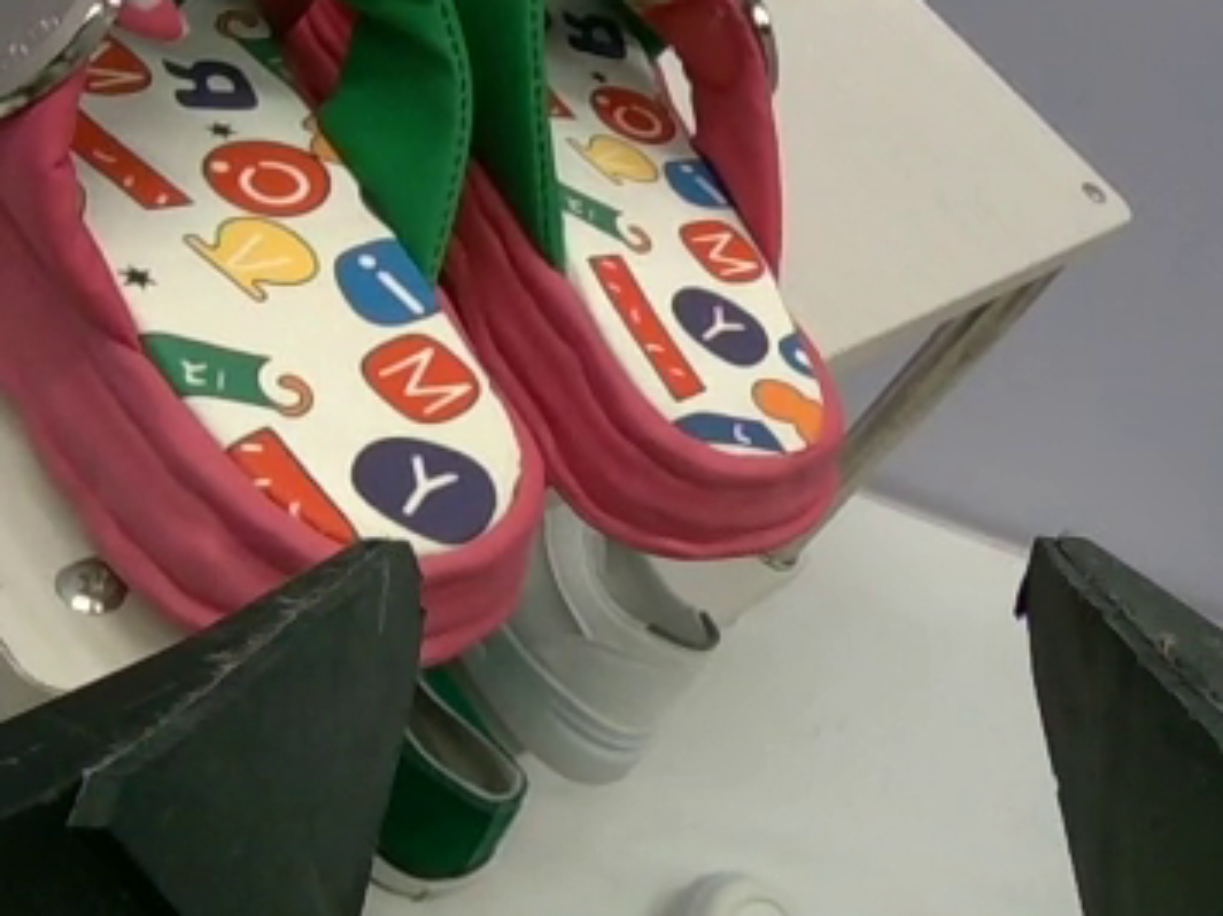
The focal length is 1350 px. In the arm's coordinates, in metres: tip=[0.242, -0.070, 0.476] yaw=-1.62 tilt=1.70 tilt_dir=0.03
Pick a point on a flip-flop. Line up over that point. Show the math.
Flip-flop: pixel (180, 259)
Going straight down, the gripper lands at: (455, 889)
Error right in the picture ≈ -0.074 m
Error up in the picture ≈ 0.103 m
Picture right, in the arm's axes = (cos(yaw), sin(yaw)) = (cos(-1.62), sin(-1.62)) = (-0.049, -0.999)
Picture up, in the arm's axes = (-sin(yaw), cos(yaw)) = (0.999, -0.049)
Move = error right × picture right + error up × picture up = -0.074 × (-0.049, -0.999) + 0.103 × (0.999, -0.049) = (0.107, 0.069) m
Target = tip + move = (0.242, -0.070) + (0.107, 0.069) = (0.349, -0.001) m
Length of the move = √(0.107² + 0.069²) = 0.127 m
Already lined up (within 0.02 m)? 0.127 ≥ 0.02, so no
